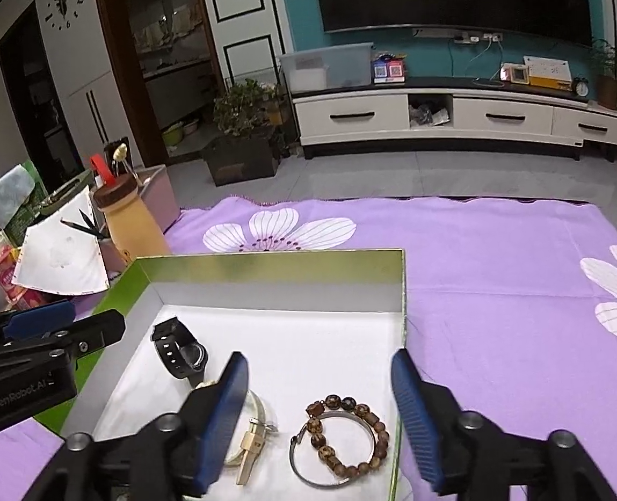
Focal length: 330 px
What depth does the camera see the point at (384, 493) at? The point at (384, 493) appears at a camera distance of 17 centimetres.
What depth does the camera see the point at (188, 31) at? The point at (188, 31) appears at a camera distance of 317 centimetres.
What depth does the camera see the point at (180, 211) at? The point at (180, 211) appears at a camera distance of 57 centimetres.
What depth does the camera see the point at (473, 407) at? The point at (473, 407) appears at a camera distance of 20 centimetres.
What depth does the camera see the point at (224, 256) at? The point at (224, 256) appears at a camera distance of 29 centimetres.
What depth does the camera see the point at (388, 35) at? The point at (388, 35) appears at a camera distance of 159 centimetres.
